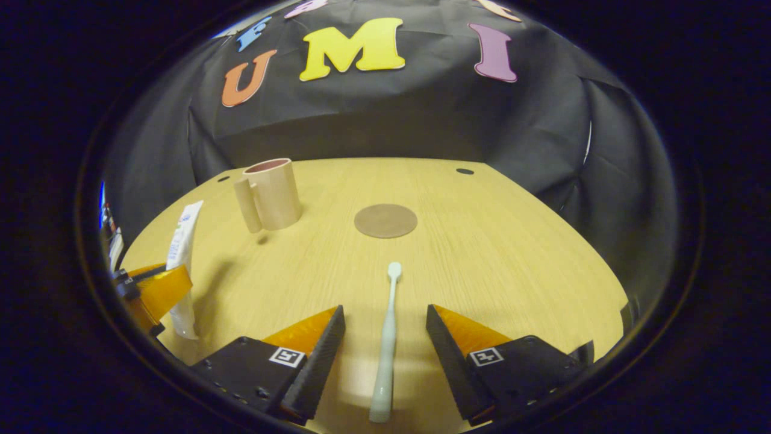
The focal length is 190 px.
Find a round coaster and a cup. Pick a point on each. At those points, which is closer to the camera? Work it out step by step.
Round coaster: at (387, 220), depth ≈ 27.0 cm
Cup: at (266, 187), depth ≈ 20.8 cm
Comparison: 20.8 < 27.0
Answer: cup
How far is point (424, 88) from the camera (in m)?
0.432
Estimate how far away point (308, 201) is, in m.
0.324
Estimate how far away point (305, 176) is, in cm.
45.5
